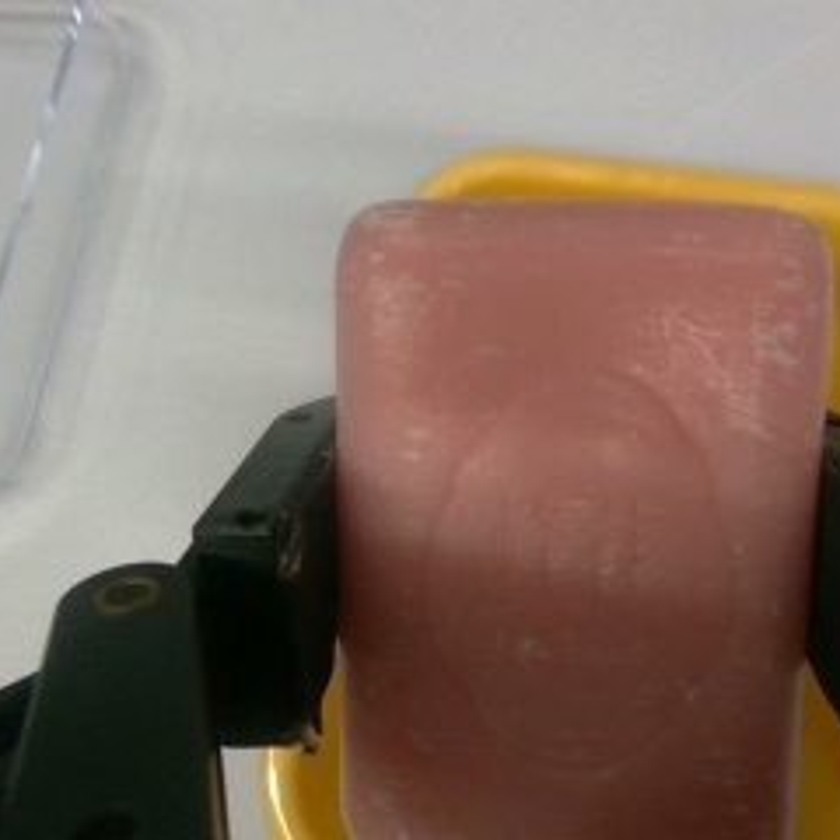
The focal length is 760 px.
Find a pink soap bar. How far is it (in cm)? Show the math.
Location: (582, 341)
Edge pixels: (341, 519), (813, 519)
Span in pixels = 813 - 341 = 472 px
Actual span: about 5.0 cm
Distance from the camera = focal length * actual span / span in pixels = 760 * 5.0 / 472 = 8.1 cm
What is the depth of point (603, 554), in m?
0.077
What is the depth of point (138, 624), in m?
0.064
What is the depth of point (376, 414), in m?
0.079
